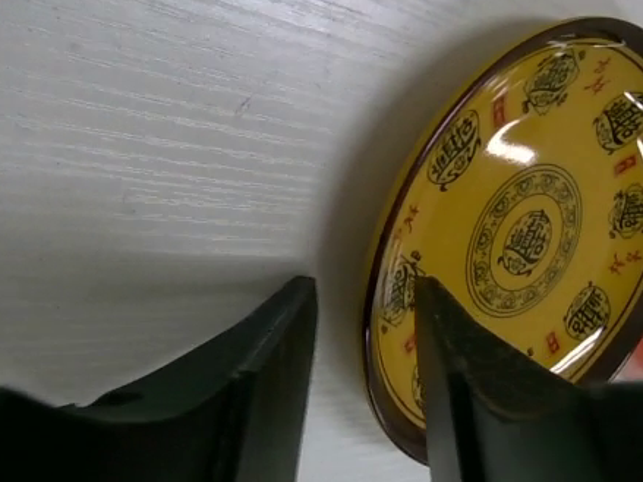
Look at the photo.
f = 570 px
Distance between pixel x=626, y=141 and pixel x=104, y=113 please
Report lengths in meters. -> The distance from pixel x=626, y=141 to pixel x=104, y=113 is 0.159 m.
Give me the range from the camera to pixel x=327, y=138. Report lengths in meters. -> The distance between the camera and pixel x=327, y=138 comes out to 0.141 m.
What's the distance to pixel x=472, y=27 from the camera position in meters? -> From where the picture was taken, pixel x=472, y=27 is about 0.149 m away.
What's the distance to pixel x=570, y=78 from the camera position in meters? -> The range from the camera to pixel x=570, y=78 is 0.159 m.
